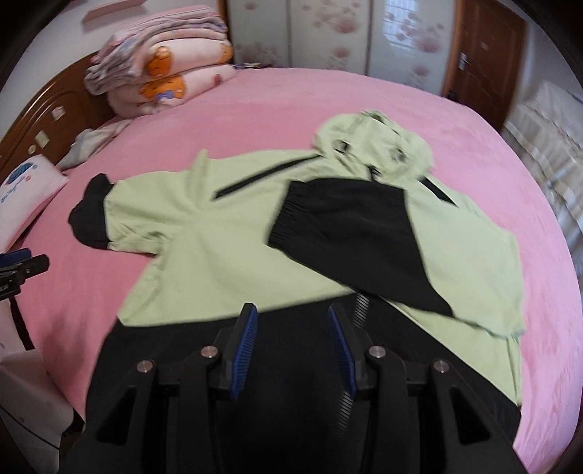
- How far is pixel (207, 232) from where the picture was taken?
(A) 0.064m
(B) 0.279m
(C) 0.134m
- (B)
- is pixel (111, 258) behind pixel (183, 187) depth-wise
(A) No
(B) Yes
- (A)
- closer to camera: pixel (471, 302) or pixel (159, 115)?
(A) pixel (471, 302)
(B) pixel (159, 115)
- (A)
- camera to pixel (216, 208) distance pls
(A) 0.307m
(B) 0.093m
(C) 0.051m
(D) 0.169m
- (A)
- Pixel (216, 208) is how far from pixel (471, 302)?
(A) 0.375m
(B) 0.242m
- (A)
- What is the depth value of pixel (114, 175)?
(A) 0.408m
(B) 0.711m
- (A)
